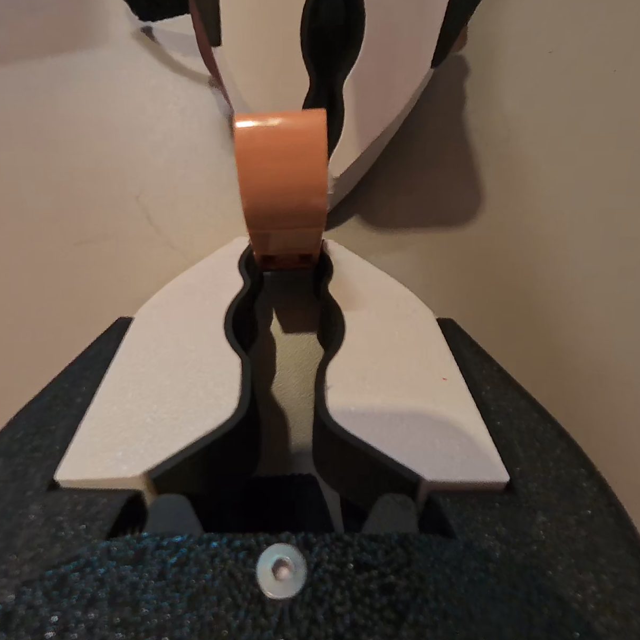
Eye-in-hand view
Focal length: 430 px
The z-distance from the camera to the surface at (495,418) is 8 cm.
Checking the surface at (69,152) against the surface at (172,297), the one with less depth is the surface at (172,297).
Taking depth into account, the surface at (174,82) and the surface at (172,297) are 11 cm apart.
The range from the camera to the surface at (395,168) is 16 cm.
The depth at the surface at (13,55) is 15 cm.
The surface at (329,35) is at a depth of 16 cm.
The camera sees the surface at (174,82) at a depth of 16 cm.
